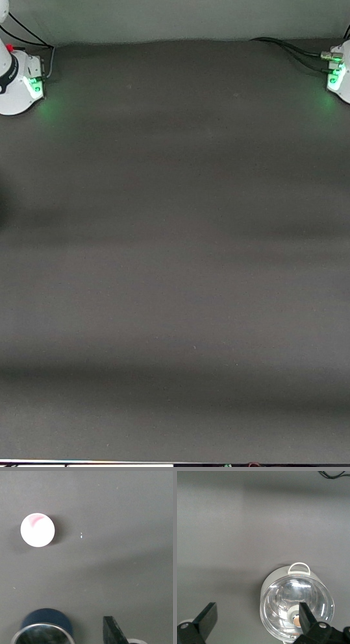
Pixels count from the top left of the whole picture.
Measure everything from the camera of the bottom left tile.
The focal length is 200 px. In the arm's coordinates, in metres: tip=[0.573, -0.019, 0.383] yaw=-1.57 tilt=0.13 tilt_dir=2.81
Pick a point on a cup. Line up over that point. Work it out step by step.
Cup: at (37, 530)
Spot straight below the gripper: (60, 547)
Gap right in the image ~ -0.050 m
Gap up in the image ~ 0.052 m
Image right, in the arm's axes = (cos(yaw), sin(yaw)) = (cos(-1.57), sin(-1.57)) = (0.001, -1.000)
Image up, in the arm's axes = (-sin(yaw), cos(yaw)) = (1.000, 0.001)
Move = gap right * image right + gap up * image up = -0.050 * (0.001, -1.000) + 0.052 * (1.000, 0.001) = (0.052, 0.050) m
New position = tip + move = (0.573, -0.019) + (0.052, 0.050) = (0.625, 0.031) m
Distance to move = sqrt(0.052**2 + 0.050**2) = 0.072 m
Lined up to begin with (within 0.02 m)? 0.072 >= 0.02, so no
